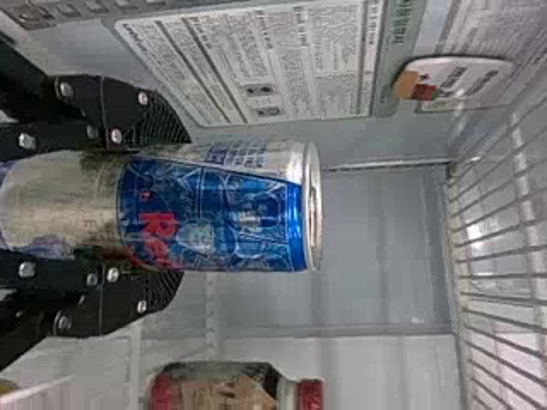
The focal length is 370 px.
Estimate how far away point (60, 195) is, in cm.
14.0
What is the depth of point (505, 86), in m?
0.254
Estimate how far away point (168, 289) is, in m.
0.165
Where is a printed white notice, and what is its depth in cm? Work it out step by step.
Location: (281, 67)
Edge pixels: (150, 69), (375, 56)
Span in the image = √((375 − 150)² + (69 − 56)²) = 225 px
True span ≈ 13.8 cm
Distance from the camera = focal length × true span / span in the image = 370 × 13.8 / 225 = 22.7 cm
